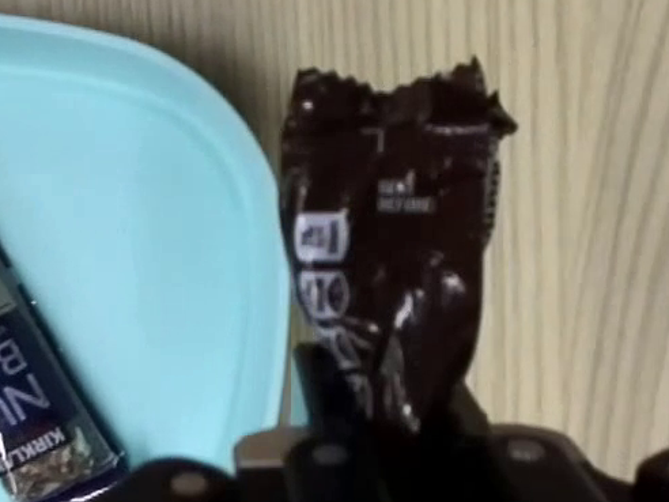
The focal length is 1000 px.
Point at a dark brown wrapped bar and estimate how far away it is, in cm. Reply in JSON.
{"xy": [393, 222], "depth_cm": 13.5}
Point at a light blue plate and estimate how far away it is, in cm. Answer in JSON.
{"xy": [114, 222], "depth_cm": 31.5}
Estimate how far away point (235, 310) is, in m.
0.311
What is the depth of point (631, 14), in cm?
26.8
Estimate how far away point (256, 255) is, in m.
0.301
